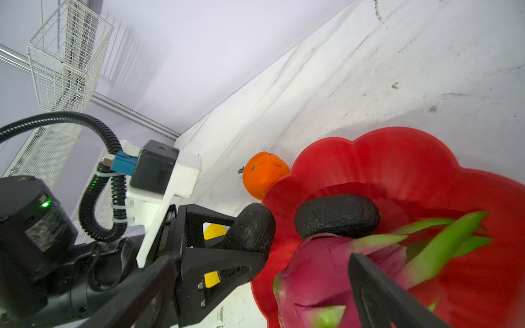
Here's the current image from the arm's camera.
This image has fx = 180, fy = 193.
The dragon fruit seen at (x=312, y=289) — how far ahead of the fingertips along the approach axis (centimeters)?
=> Approximately 2.6 centimeters.
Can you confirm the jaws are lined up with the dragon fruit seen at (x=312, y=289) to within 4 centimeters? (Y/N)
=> N
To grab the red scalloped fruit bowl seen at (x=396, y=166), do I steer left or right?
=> Should be right.
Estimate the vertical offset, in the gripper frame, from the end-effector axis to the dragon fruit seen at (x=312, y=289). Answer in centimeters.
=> Move the gripper 6.7 centimeters down.
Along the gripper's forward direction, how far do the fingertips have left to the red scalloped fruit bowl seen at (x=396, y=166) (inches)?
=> 4.1 inches in the pointing direction.
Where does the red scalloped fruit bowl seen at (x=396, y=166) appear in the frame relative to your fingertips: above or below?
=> In the frame, the red scalloped fruit bowl seen at (x=396, y=166) is above the fingertips.
